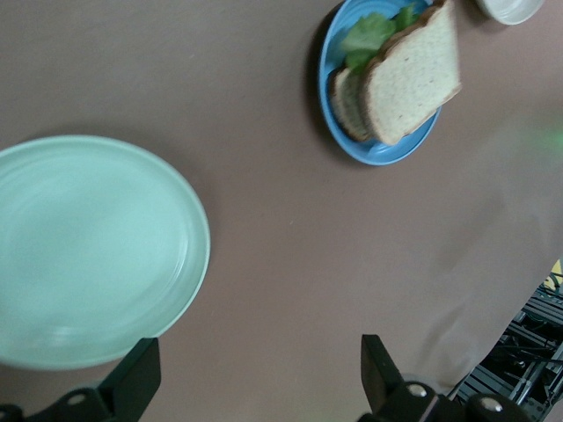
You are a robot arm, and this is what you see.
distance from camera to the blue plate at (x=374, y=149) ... 0.43m.
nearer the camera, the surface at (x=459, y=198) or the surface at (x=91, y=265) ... The surface at (x=91, y=265).
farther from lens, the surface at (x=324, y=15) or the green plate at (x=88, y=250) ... The surface at (x=324, y=15).
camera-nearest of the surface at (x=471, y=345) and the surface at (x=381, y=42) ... The surface at (x=381, y=42).
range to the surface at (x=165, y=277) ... 0.33m.
